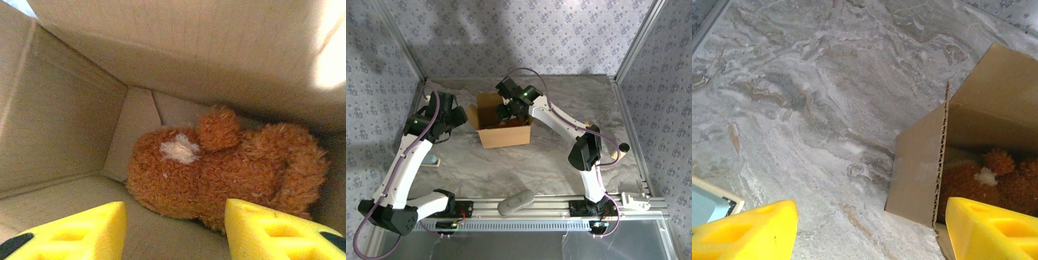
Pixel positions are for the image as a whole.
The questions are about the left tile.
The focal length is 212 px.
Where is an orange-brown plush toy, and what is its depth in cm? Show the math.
Position in the image: (216, 168)
Edge pixels: (134, 147), (318, 194)
Apparent span = sqrt((318 - 134)^2 + (194 - 147)^2) = 190 px
Actual span ≈ 15.6 cm
Distance = focal length * actual span / apparent span = 212 * 15.6 / 190 = 17.4 cm
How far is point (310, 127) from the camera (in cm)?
18.1
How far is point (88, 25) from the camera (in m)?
0.124
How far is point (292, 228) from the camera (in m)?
0.069
